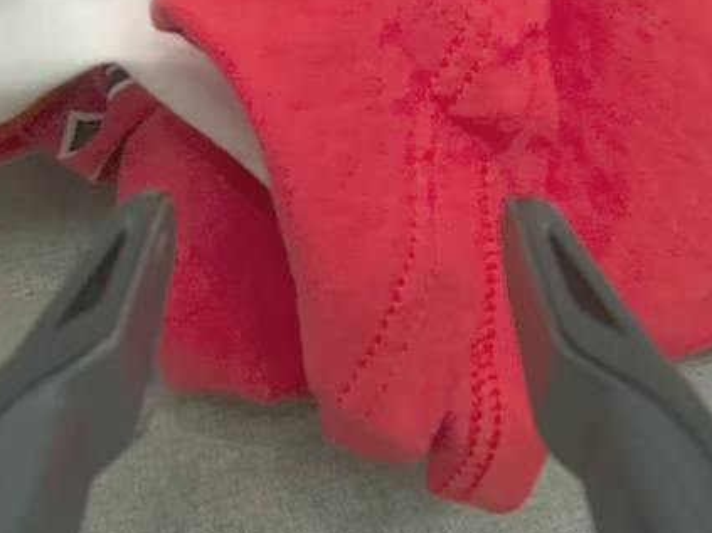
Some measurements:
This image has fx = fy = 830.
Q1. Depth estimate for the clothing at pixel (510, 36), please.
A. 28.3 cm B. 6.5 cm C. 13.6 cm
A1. C

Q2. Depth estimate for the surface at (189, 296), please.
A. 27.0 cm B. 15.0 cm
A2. B

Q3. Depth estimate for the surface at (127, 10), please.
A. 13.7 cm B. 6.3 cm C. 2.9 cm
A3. A

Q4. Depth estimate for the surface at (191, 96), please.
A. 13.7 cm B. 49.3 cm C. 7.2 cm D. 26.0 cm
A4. A

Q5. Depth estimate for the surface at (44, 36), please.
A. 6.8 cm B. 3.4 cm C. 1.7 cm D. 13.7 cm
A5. D

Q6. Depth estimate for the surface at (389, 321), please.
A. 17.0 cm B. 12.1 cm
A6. B

